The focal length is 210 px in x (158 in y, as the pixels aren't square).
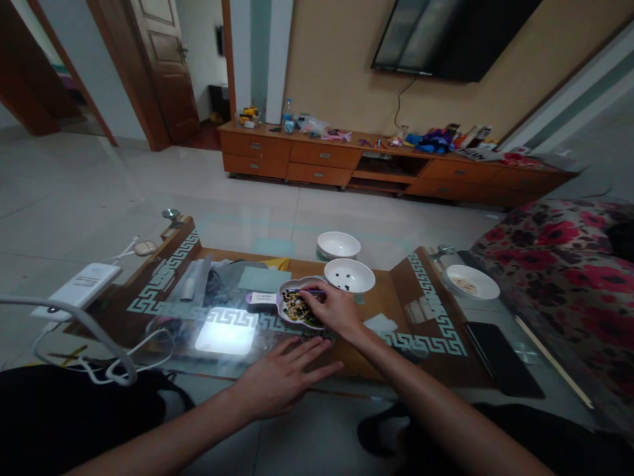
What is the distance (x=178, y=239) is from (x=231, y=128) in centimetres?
131.9

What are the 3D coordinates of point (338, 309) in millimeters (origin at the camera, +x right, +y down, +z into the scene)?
(35, 168, 372)

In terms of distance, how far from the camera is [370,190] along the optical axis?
1.90 meters

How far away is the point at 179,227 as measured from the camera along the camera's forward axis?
0.67 m

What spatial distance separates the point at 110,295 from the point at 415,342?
2.378 feet

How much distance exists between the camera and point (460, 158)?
1.69m

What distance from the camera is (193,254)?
2.832 feet

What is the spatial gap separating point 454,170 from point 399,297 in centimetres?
148.0

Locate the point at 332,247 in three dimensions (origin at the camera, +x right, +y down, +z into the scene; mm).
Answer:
(40, 38, 614)

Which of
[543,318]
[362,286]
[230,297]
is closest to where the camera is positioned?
[362,286]

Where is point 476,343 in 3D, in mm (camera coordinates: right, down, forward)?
(327, 294, 485)

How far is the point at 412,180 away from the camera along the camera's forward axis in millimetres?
1919

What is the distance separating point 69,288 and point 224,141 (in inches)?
62.64

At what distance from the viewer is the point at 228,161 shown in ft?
5.22

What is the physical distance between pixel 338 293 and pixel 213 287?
1.644 feet

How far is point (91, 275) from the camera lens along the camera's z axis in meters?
0.37

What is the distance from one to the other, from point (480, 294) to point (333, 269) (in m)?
0.37

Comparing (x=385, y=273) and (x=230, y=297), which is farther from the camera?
(x=385, y=273)

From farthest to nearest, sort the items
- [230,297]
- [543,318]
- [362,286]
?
[543,318] → [230,297] → [362,286]

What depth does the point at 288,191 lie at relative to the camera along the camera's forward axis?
1.92 meters

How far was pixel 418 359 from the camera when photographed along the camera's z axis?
585mm

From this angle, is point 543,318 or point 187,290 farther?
point 543,318
